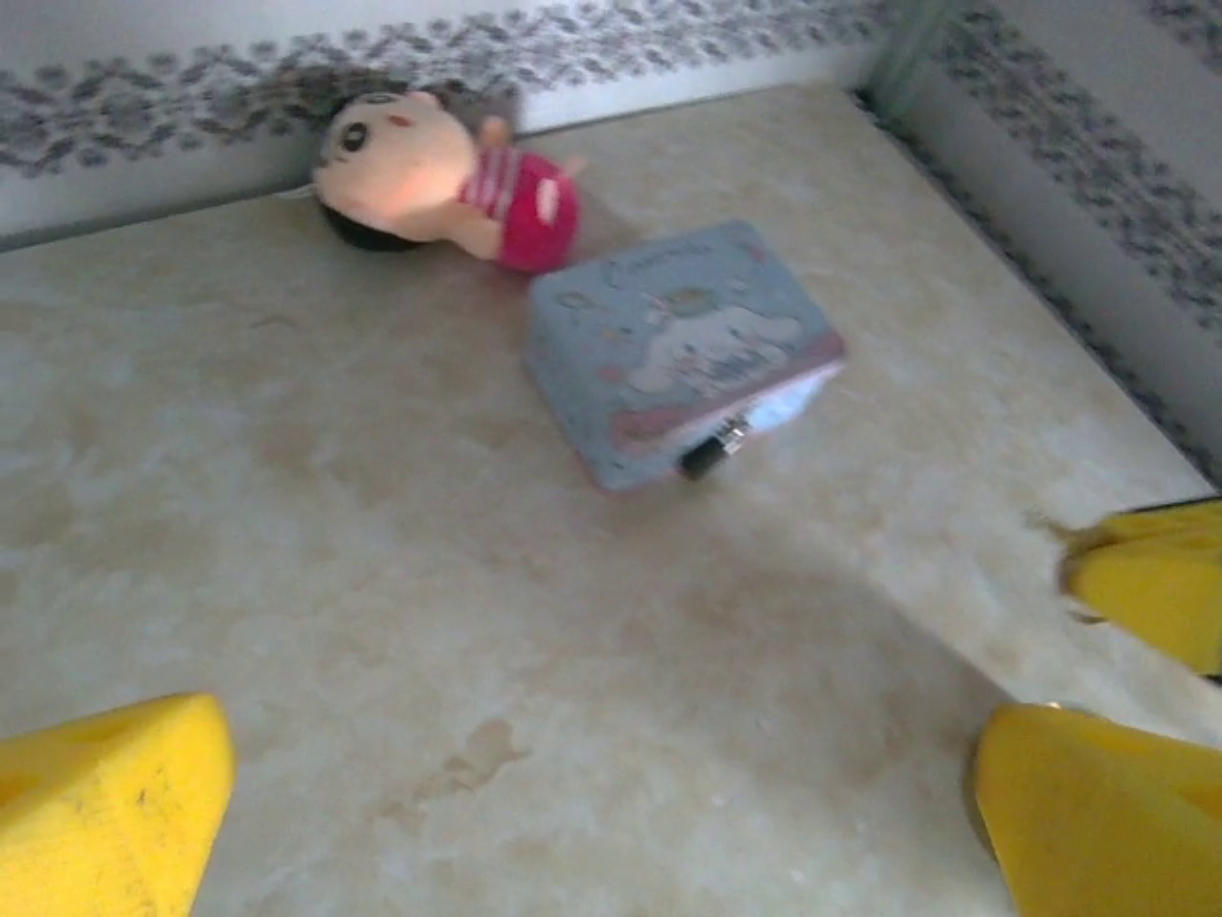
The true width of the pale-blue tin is 186 millimeters.
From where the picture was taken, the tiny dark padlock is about 473 millimeters away.
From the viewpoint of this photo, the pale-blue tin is 452 millimeters away.
